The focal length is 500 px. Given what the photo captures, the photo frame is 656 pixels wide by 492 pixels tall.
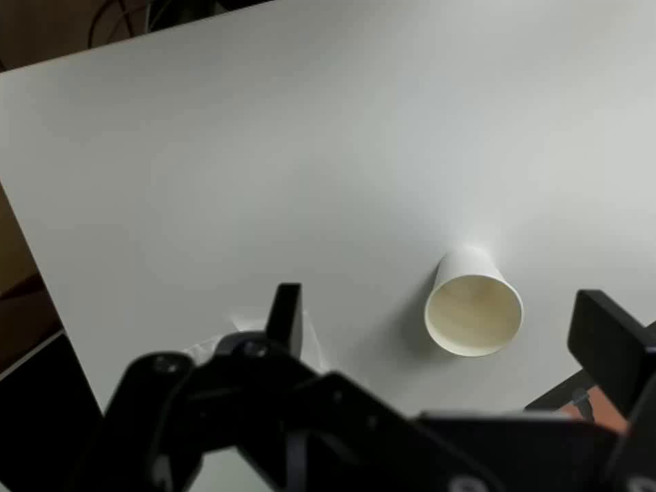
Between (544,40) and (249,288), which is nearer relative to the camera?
(544,40)

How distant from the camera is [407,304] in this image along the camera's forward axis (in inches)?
23.07

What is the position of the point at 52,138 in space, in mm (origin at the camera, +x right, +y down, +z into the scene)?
(-320, -125, 596)

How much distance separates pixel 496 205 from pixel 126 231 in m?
0.437

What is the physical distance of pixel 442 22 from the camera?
0.473m

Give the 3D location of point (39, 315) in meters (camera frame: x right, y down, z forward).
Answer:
(-0.707, 0.171, 1.257)

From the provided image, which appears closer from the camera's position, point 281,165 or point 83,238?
point 281,165

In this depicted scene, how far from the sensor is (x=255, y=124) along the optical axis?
1.782 feet

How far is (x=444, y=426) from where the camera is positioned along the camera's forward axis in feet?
0.301

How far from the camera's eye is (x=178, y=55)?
1.746ft

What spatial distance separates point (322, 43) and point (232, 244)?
0.249m

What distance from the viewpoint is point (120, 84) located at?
21.90 inches

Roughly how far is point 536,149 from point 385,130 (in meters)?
0.153

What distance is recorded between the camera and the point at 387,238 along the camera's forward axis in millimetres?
561

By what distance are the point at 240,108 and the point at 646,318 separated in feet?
1.624

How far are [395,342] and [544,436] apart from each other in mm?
527

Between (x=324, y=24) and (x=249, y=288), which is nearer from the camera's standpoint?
(x=324, y=24)

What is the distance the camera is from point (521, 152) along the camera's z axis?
50.0 cm

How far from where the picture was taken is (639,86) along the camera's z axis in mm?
458

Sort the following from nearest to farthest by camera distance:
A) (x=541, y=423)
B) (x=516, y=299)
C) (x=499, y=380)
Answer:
(x=541, y=423)
(x=516, y=299)
(x=499, y=380)

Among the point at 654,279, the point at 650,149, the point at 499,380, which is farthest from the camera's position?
the point at 499,380

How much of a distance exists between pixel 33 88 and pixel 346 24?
36.2cm

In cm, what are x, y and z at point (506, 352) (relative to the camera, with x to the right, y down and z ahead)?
(21.0, 12.6, 58.4)
